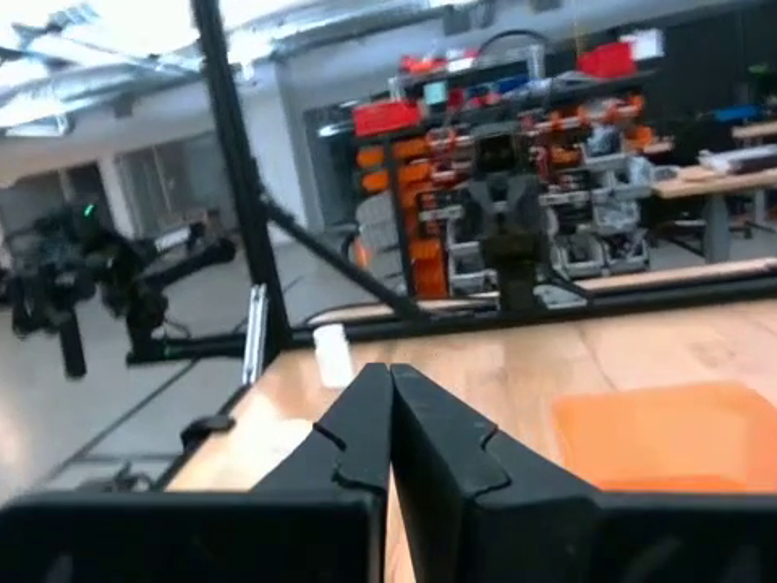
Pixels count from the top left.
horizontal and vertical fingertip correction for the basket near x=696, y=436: right: 239 millimeters; down: 161 millimeters
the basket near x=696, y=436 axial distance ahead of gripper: 205 millimeters
